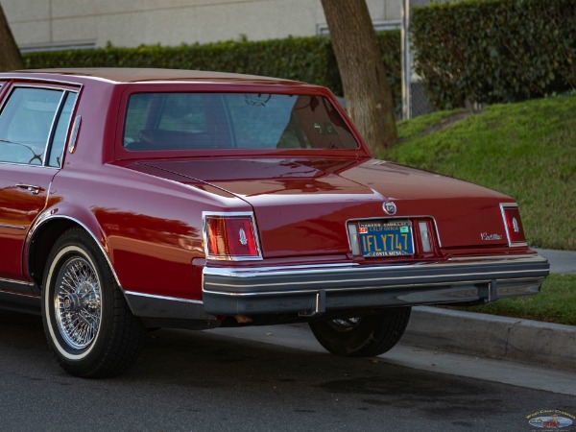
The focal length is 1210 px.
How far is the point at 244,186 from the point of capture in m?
6.00

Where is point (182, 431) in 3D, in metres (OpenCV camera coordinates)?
(-0.47, 0.97, 5.41)

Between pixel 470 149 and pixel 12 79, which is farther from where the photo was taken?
pixel 470 149

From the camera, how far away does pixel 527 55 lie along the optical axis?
48.7ft

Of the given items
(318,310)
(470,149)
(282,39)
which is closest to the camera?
(318,310)

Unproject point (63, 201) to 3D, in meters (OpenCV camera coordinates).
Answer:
(-1.22, -0.08, 6.57)

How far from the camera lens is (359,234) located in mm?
5945

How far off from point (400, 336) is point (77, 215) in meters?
2.07

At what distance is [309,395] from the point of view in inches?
245

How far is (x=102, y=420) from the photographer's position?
5.58 metres

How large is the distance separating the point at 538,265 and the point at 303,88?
1964 millimetres

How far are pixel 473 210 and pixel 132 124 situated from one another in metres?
1.95

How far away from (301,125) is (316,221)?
61.0 inches

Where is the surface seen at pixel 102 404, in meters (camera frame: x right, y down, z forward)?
(-0.91, 0.93, 5.91)

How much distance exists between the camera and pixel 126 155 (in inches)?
257

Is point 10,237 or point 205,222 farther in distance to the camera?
point 10,237

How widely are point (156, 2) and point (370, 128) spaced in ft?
29.3

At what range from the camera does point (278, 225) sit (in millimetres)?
5758

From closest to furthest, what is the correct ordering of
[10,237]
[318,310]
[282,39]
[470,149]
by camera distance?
[318,310] → [10,237] → [470,149] → [282,39]

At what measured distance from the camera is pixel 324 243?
5.85 meters

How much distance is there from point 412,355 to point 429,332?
30cm

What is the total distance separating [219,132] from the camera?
22.7ft

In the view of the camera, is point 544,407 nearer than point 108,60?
Yes
